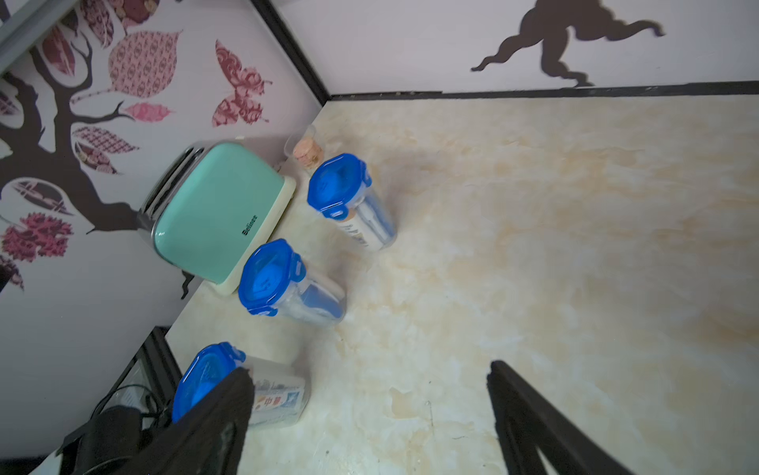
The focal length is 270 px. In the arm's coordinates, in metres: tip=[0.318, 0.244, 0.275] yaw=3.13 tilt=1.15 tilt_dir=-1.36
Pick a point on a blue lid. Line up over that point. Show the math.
Blue lid: at (275, 268)
Where the gripper would land: (479, 420)
Gap right in the image ≈ -0.190 m
Gap up in the image ≈ 0.142 m
Image right, in the arm's axes = (cos(yaw), sin(yaw)) = (cos(3.13), sin(3.13)) = (-1.000, 0.012)
Image up, in the arm's axes = (-sin(yaw), cos(yaw)) = (-0.012, -1.000)
Move = gap right × image right + gap up × image up = -0.190 × (-1.000, 0.012) + 0.142 × (-0.012, -1.000) = (0.188, -0.144) m
New position = tip + move = (0.318, 0.244) + (0.188, -0.144) = (0.506, 0.100) m
Distance to move = √(0.188² + (-0.144)²) = 0.237 m
Lined up to begin with (within 0.02 m)? 0.237 ≥ 0.02, so no
